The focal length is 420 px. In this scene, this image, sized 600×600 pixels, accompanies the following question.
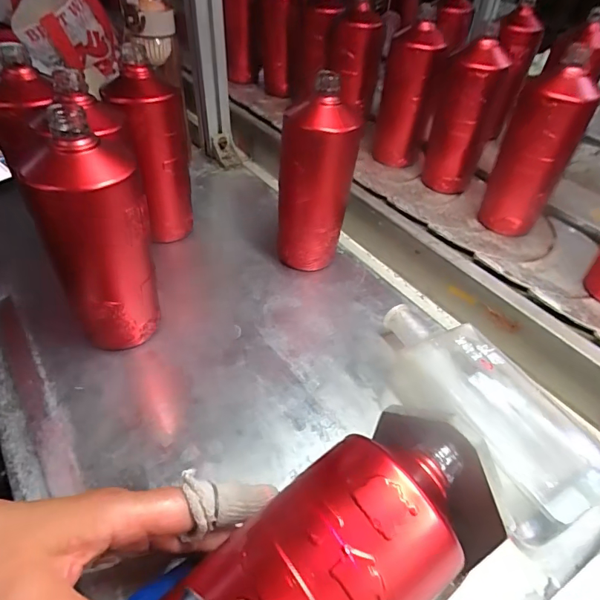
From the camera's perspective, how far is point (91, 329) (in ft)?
1.328

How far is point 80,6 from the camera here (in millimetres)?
887

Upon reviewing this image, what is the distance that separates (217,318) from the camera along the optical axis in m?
0.485

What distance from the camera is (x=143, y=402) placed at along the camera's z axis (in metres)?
0.388

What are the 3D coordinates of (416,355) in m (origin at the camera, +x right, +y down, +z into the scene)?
(0.111, 0.053, 0.402)

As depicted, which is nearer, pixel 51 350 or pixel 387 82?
pixel 51 350

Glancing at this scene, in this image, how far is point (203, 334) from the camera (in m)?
0.464

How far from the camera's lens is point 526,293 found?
1.656 ft

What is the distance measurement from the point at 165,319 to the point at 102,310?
10.0cm

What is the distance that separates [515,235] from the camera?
613mm

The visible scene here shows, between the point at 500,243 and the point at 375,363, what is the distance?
28.6 cm

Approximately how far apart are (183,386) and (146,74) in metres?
0.359

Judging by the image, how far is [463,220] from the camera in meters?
0.635

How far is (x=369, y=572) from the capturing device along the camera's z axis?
181 mm

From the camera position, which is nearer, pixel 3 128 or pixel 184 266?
pixel 3 128

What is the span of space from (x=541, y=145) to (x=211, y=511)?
1.828ft

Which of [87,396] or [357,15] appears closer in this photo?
[87,396]

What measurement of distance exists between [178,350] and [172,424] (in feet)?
0.285

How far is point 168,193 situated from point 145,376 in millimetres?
244

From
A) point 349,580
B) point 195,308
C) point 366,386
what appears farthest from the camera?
point 195,308

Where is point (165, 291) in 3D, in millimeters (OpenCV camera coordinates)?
(-163, -10, 514)

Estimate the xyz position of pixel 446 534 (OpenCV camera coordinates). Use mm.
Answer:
(72, 114, 206)

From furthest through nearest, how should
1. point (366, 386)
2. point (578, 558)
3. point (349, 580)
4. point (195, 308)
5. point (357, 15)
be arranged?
1. point (357, 15)
2. point (195, 308)
3. point (366, 386)
4. point (578, 558)
5. point (349, 580)
